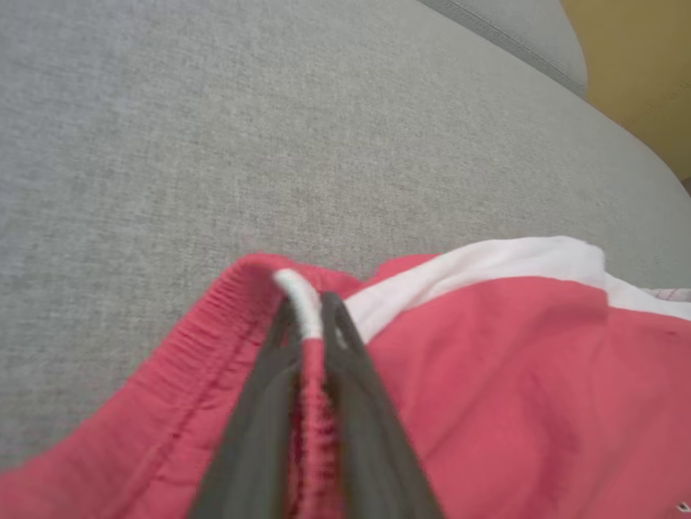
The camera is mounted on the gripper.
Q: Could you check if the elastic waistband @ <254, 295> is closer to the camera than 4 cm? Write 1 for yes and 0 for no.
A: 0
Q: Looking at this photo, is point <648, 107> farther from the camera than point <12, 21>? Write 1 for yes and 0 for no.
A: 1
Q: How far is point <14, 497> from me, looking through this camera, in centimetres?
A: 6.3 cm
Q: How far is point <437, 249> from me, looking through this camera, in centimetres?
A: 15.8 cm
